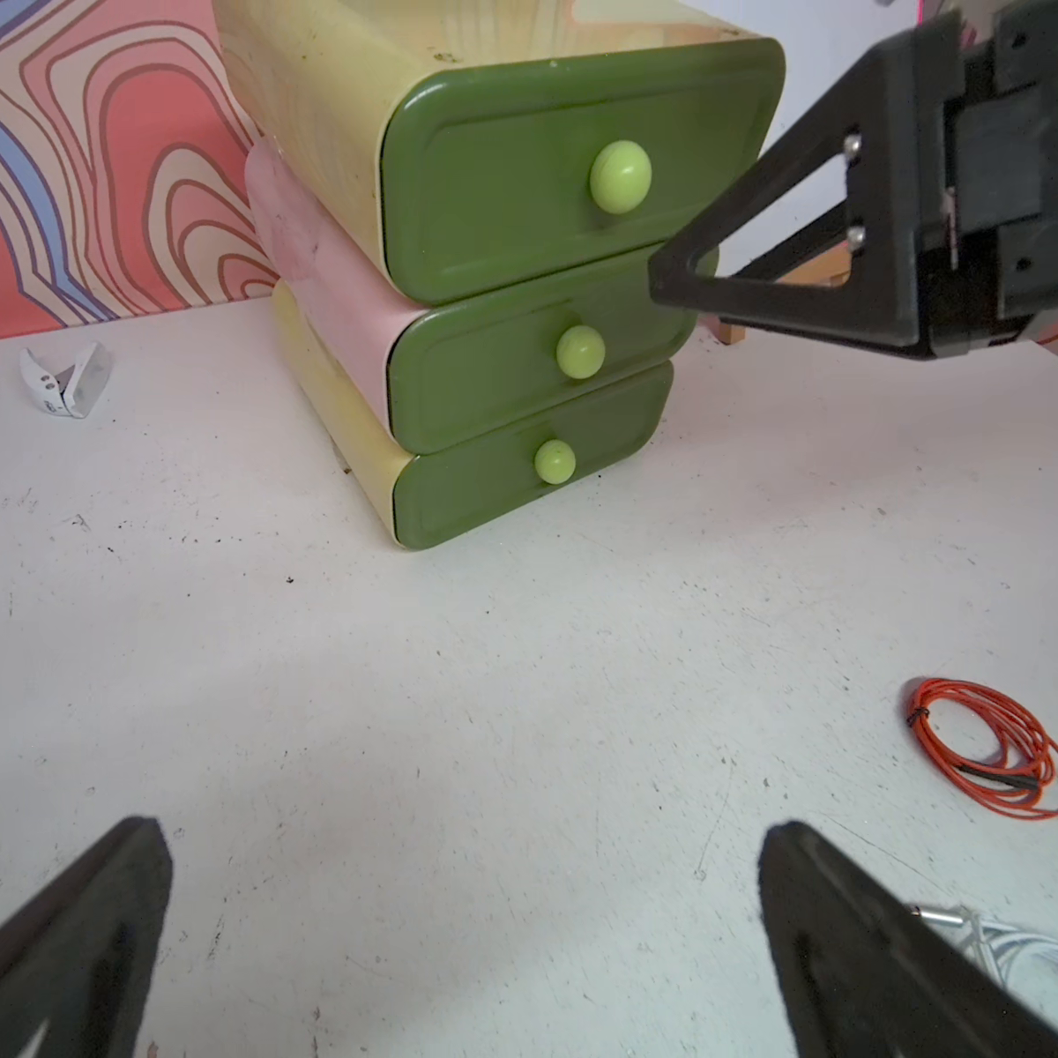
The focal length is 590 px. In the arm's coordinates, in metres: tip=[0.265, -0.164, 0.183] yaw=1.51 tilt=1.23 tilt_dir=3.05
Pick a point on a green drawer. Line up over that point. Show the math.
Green drawer: pixel (488, 211)
Where the gripper would land: (447, 1007)
Gap right in the picture ≈ 0.004 m
Gap up in the picture ≈ 0.202 m
Picture right, in the arm's axes = (cos(yaw), sin(yaw)) = (cos(1.51), sin(1.51)) = (0.061, 0.998)
Picture up, in the arm's axes = (-sin(yaw), cos(yaw)) = (-0.998, 0.061)
Move = gap right · picture right + gap up · picture up = 0.004 · (0.061, 0.998) + 0.202 · (-0.998, 0.061) = (-0.201, 0.016) m
Target = tip + move = (0.265, -0.164) + (-0.201, 0.016) = (0.064, -0.148) m
Length of the move = √((-0.201)² + 0.016²) = 0.202 m
Already lined up (within 0.02 m)? 0.202 ≥ 0.02, so no
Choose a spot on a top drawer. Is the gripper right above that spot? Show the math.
Top drawer: pixel (442, 115)
Where the gripper would land: (447, 1007)
Gap right in the picture ≈ -0.014 m
Gap up in the picture ≈ 0.192 m
Picture right, in the arm's axes = (cos(yaw), sin(yaw)) = (cos(1.51), sin(1.51)) = (0.061, 0.998)
Picture up, in the arm's axes = (-sin(yaw), cos(yaw)) = (-0.998, 0.061)
Move = gap right · picture right + gap up · picture up = -0.014 · (0.061, 0.998) + 0.192 · (-0.998, 0.061) = (-0.192, -0.002) m
Target = tip + move = (0.265, -0.164) + (-0.192, -0.002) = (0.073, -0.166) m
Length of the move = √((-0.192)² + (-0.002)²) = 0.192 m
Lined up (within 0.02 m)? 0.192 ≥ 0.02, so no
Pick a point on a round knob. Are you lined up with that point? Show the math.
Round knob: pixel (624, 163)
Where the gripper would land: (447, 1007)
Gap right in the picture ≈ 0.057 m
Gap up in the picture ≈ 0.223 m
Picture right, in the arm's axes = (cos(yaw), sin(yaw)) = (cos(1.51), sin(1.51)) = (0.061, 0.998)
Picture up, in the arm's axes = (-sin(yaw), cos(yaw)) = (-0.998, 0.061)
Move = gap right · picture right + gap up · picture up = 0.057 · (0.061, 0.998) + 0.223 · (-0.998, 0.061) = (-0.219, 0.070) m
Target = tip + move = (0.265, -0.164) + (-0.219, 0.070) = (0.046, -0.094) m
Length of the move = √((-0.219)² + 0.070²) = 0.230 m
Lined up (within 0.02 m)? 0.230 ≥ 0.02, so no
